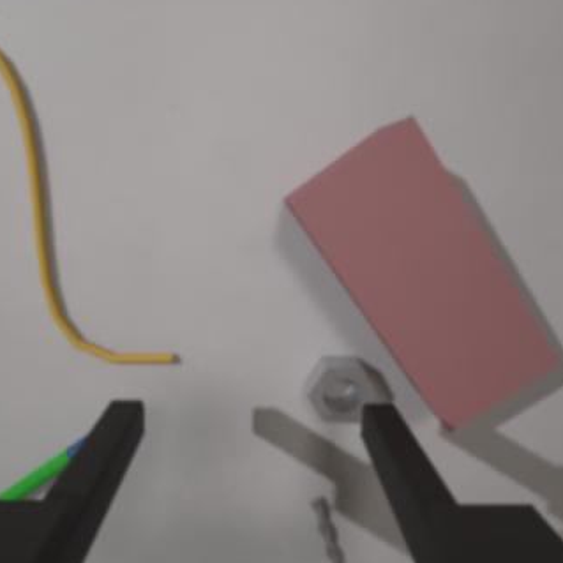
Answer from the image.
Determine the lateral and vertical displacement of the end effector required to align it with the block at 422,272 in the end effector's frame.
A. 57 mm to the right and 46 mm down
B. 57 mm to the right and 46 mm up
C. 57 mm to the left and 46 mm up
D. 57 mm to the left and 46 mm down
B
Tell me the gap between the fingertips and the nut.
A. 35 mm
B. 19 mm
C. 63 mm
C
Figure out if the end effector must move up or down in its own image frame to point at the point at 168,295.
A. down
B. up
B
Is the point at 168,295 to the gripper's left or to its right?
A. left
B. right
A
